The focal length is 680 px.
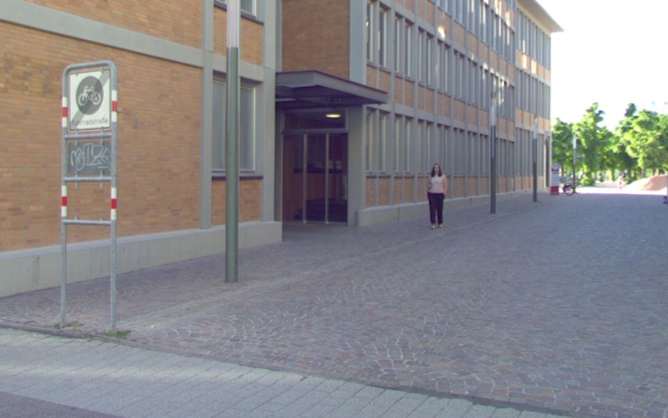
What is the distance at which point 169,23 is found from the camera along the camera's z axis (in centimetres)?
1133

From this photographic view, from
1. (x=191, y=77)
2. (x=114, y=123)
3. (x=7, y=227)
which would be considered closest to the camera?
(x=114, y=123)

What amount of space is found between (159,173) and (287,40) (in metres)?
10.1

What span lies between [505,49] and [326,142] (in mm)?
19001

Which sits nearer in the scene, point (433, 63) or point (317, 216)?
point (317, 216)

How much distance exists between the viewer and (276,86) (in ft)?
48.7

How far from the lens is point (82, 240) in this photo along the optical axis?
9717 millimetres

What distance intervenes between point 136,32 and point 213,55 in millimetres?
2170

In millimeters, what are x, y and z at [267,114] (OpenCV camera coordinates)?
(-1423, -1960, 14493)

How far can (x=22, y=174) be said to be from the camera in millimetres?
8664

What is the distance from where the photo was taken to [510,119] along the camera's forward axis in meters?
40.6

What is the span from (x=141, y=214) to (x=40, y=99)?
2675mm

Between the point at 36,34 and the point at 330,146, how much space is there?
1597cm

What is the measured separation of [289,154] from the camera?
68.3ft

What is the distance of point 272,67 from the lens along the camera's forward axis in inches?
575

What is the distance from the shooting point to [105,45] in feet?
32.4

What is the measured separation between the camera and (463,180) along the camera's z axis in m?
30.5

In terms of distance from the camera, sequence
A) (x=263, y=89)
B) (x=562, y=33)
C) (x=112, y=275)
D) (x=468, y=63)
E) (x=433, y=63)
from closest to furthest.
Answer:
(x=112, y=275) < (x=263, y=89) < (x=433, y=63) < (x=468, y=63) < (x=562, y=33)

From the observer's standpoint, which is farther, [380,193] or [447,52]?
[447,52]

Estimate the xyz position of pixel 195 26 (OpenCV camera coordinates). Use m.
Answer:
(-2.52, -3.21, 12.04)

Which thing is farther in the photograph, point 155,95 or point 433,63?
point 433,63

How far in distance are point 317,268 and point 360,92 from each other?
6584mm

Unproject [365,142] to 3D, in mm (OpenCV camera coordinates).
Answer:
(864, -1852, 19509)
